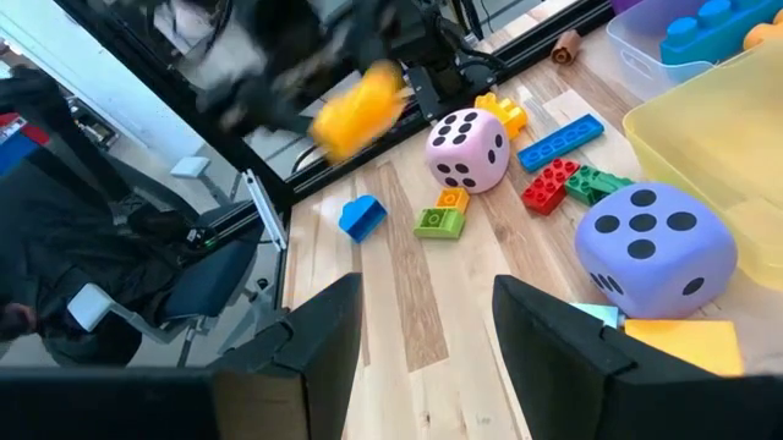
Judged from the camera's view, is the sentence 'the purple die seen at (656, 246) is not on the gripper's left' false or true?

true

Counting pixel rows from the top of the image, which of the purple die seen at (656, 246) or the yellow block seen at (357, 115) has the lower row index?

the yellow block

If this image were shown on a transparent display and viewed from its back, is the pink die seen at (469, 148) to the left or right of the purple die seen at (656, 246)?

right

